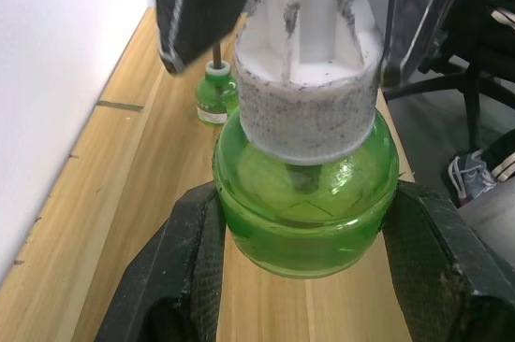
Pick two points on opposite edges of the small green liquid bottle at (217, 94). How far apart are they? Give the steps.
Physical size ≈ 5.0 cm
Endpoints: (217, 68), (217, 124)
Apparent size = 124 - 68 = 56 px
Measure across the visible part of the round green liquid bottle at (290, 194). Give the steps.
Physical size ≈ 3.7 cm
Endpoints: (220, 193), (393, 196)
Apparent size = sqrt((393 - 220)^2 + (196 - 193)^2) = 173 px
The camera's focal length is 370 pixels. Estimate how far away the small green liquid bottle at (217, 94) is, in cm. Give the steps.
Distance = focal length * physical size / apparent size = 370 * 5.0 / 56 = 33.0 cm
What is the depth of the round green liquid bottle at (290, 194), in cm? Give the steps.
Distance = focal length * physical size / apparent size = 370 * 3.7 / 173 = 7.9 cm
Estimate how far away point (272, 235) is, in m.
0.077
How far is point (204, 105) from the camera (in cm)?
32.9
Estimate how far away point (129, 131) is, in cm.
32.8
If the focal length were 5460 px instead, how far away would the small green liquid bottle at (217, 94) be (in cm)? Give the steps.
Distance = focal length * physical size / apparent size = 5460 * 5.0 / 56 = 487.5 cm
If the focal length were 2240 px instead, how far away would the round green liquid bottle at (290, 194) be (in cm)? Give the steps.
Distance = focal length * physical size / apparent size = 2240 * 3.7 / 173 = 47.9 cm
